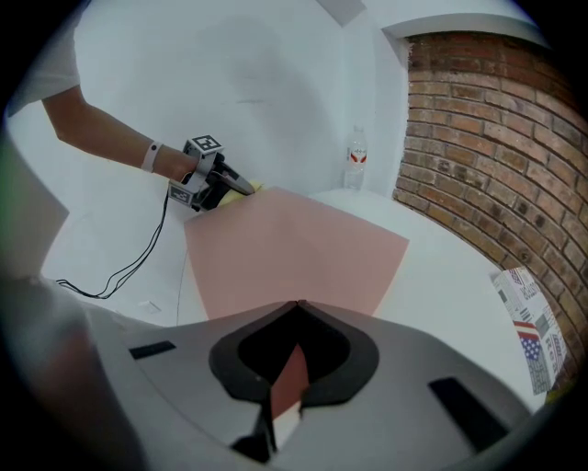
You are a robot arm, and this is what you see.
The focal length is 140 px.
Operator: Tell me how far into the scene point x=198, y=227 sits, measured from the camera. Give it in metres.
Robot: Roughly 0.224 m.
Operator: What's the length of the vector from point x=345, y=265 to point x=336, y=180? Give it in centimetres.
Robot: Somewhere around 54.5 cm.
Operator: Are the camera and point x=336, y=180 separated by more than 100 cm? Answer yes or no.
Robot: no
